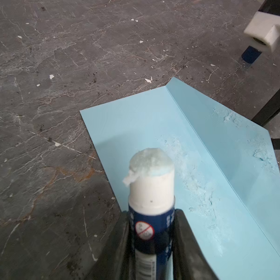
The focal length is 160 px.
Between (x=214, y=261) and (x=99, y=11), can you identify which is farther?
(x=99, y=11)

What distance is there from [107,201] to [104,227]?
0.02 m

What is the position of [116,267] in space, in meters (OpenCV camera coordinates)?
(-0.009, 0.048, 0.067)

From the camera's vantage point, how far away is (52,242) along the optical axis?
119 mm

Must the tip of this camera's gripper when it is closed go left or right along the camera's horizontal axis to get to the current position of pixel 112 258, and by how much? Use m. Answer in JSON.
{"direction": "left", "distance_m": 0.018}

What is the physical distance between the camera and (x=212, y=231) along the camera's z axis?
0.14 metres

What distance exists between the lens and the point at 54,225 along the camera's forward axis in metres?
0.12

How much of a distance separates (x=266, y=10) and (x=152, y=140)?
16.2cm

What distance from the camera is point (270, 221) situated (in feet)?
0.48

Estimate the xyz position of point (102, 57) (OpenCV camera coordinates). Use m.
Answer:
(-0.048, -0.102, 0.206)

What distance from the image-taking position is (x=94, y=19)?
9.28 inches

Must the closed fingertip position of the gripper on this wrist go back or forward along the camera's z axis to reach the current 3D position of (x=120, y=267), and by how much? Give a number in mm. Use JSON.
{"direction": "back", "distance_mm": 28}

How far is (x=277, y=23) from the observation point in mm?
129

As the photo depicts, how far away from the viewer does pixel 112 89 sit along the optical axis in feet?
0.61

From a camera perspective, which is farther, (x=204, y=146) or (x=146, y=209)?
(x=204, y=146)

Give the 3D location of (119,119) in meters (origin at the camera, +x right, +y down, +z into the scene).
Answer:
(-0.021, -0.021, 0.170)

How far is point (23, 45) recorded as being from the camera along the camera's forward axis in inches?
7.48

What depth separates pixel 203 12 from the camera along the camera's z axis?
0.33 meters

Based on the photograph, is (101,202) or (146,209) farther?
(101,202)

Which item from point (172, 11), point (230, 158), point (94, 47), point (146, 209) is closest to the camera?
point (146, 209)

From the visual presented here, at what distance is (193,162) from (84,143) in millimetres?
111

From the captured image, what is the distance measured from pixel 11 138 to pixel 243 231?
22.2 centimetres

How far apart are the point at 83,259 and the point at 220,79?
26.4cm

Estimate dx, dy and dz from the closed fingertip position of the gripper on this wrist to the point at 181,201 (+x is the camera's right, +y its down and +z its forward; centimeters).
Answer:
(3.2, 0.6, 4.8)

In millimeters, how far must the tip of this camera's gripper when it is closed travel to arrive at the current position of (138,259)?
20

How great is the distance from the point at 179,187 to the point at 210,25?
328 millimetres

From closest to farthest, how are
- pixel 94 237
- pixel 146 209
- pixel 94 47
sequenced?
pixel 146 209
pixel 94 237
pixel 94 47
